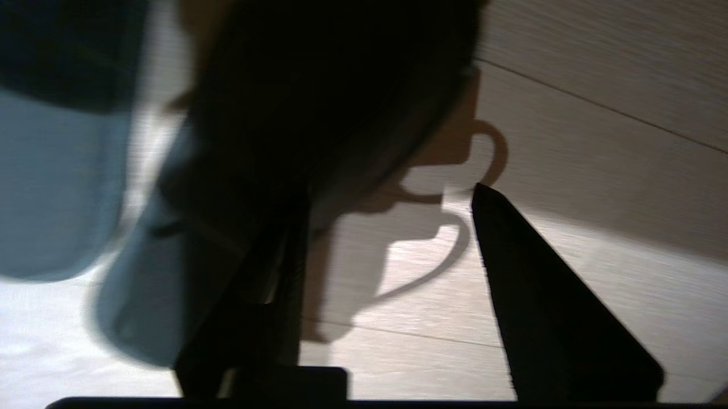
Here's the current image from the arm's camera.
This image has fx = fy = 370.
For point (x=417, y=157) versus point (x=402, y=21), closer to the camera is point (x=402, y=21).
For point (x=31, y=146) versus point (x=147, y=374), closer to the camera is point (x=31, y=146).
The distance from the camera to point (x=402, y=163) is 7.6 inches.
